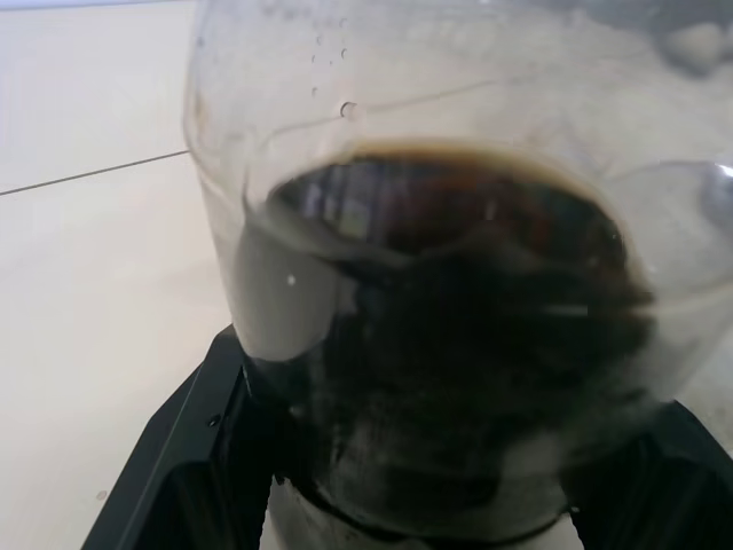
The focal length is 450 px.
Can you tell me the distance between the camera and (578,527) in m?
0.073

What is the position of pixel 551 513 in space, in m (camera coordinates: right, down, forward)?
(0.030, 0.038, 0.071)

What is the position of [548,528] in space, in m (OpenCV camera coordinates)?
(0.031, 0.042, 0.075)

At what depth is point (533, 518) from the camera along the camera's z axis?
0.070 m

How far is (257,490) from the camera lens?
70 millimetres

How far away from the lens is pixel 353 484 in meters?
0.069

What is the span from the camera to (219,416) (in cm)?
6.4

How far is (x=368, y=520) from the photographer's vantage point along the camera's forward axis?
6.8 cm

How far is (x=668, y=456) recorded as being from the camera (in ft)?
0.207

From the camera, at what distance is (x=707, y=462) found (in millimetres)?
62

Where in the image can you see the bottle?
(447, 288)
